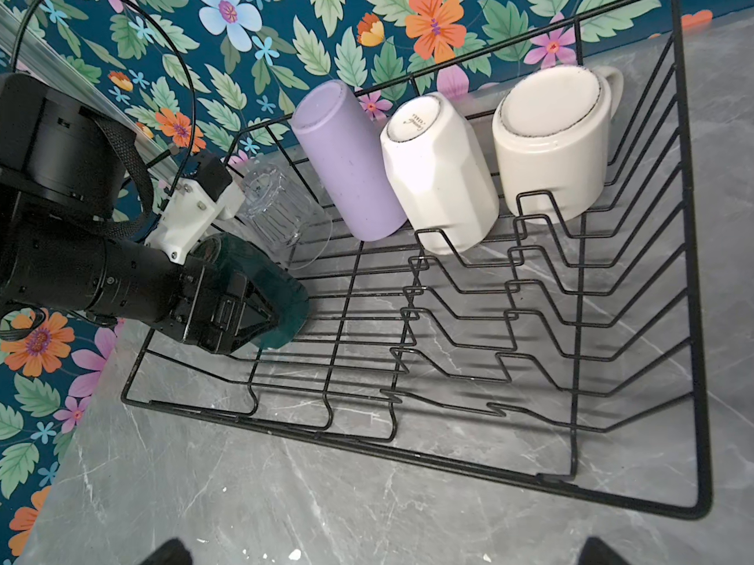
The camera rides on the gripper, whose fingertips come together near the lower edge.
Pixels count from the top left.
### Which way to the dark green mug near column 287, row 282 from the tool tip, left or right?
left

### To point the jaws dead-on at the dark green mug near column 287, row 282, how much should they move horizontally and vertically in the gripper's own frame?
9.1 cm to the left, then 4.6 cm down

